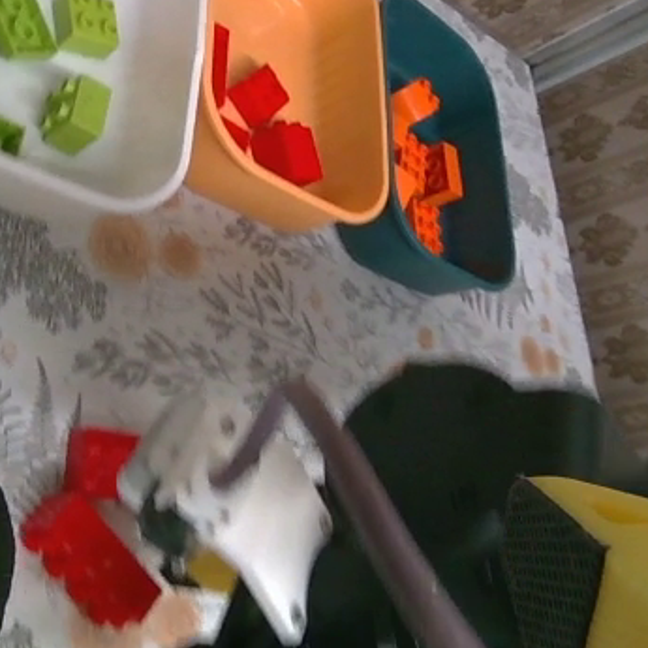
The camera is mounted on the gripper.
The light green brick at column 8, row 2 would vanish from the frame earliest under a pan in which direction, right or left?
Right
Which way should the wrist camera pan, left or right, to push the light green brick at column 8, row 2 out of the image soonest?
Right
